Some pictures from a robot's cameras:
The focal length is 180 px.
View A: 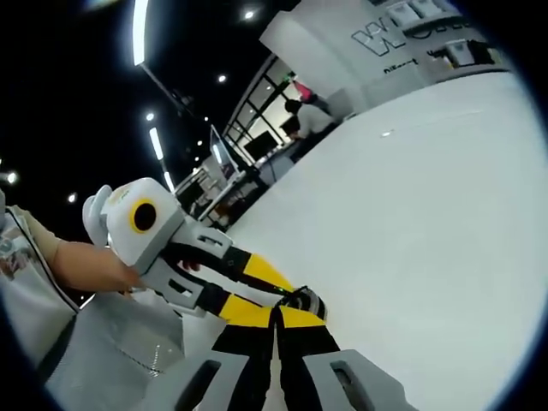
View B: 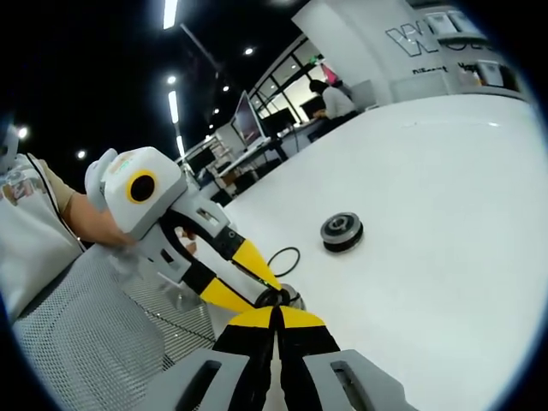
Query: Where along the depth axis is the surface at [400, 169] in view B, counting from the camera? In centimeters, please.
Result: 21.4 centimetres
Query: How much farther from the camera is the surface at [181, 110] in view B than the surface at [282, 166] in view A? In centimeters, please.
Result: 69.7 centimetres
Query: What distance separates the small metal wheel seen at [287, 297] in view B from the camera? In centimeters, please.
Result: 13.1 centimetres
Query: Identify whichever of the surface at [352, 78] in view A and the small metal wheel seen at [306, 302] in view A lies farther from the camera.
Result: The surface at [352, 78] in view A
